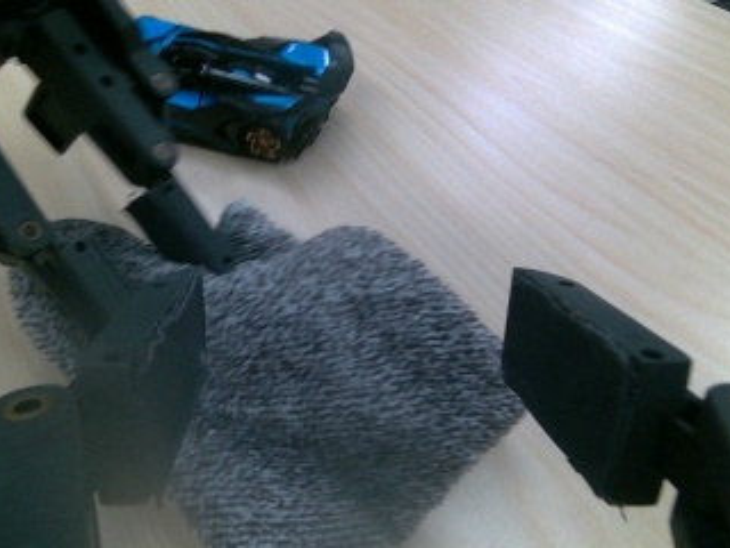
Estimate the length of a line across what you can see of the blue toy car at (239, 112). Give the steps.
Actual size ~ 5.6 cm
Endpoints: (236, 153), (245, 40)
Size in pixels = sqrt((245 - 236)**2 + (153 - 40)**2) = 113 px
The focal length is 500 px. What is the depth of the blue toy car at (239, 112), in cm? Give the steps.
Depth = focal length * actual size / size in pixels = 500 * 5.6 / 113 = 24.8 cm
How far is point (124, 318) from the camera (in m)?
0.077
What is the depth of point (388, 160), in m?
0.242
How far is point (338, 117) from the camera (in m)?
0.260
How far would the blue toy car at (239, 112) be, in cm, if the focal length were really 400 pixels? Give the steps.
Depth = focal length * actual size / size in pixels = 400 * 5.6 / 113 = 19.8 cm
